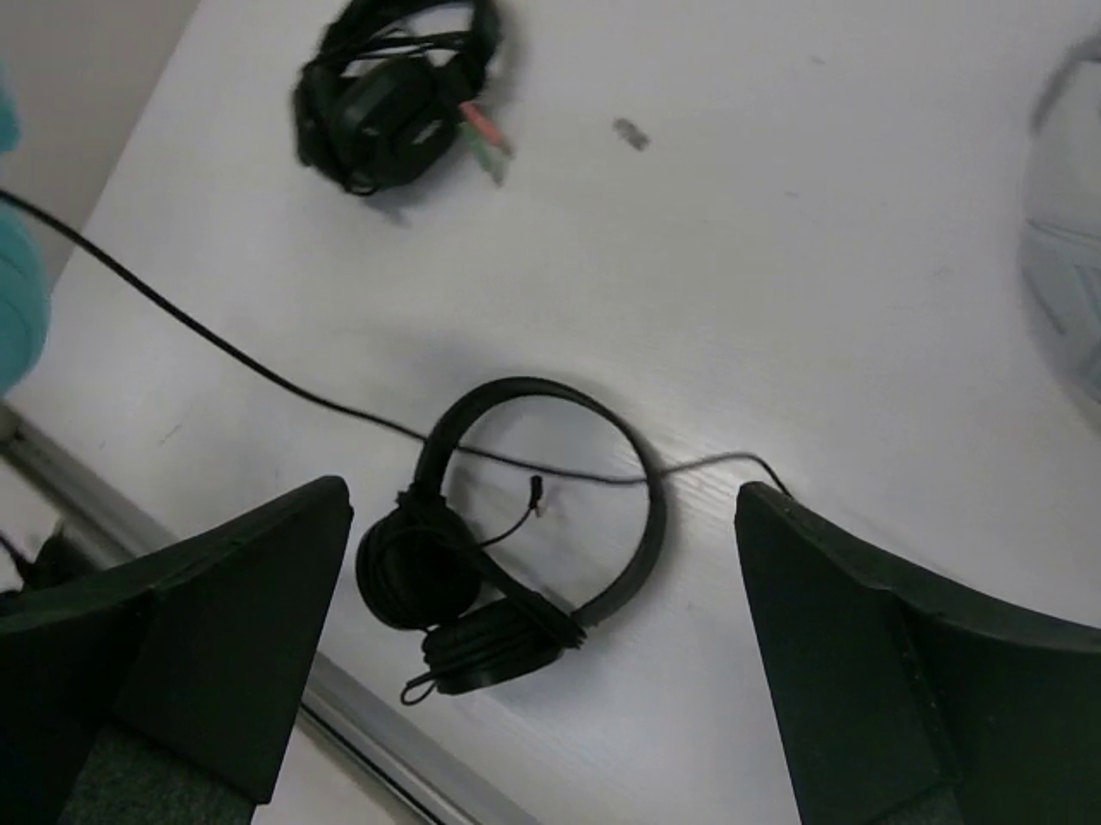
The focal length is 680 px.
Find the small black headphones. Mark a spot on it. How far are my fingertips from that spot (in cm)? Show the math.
Where the fingertips would meet: pixel (538, 494), depth: about 14.9 cm
Small black headphones: pixel (422, 566), depth: about 35.2 cm
Forward = object depth - fingertip depth = 35.2 - 14.9 = 20.3 cm
Right of the fingertips: about -6.9 cm
Down from the fingertips: about 6.4 cm
Distance = sqrt(forward^2 + right^2 + down^2) = sqrt(20.3^2 + (-6.9)^2 + 6.4^2) = 22.4 cm
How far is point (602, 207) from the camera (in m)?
0.42
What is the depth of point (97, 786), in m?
0.07
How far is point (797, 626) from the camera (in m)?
0.11
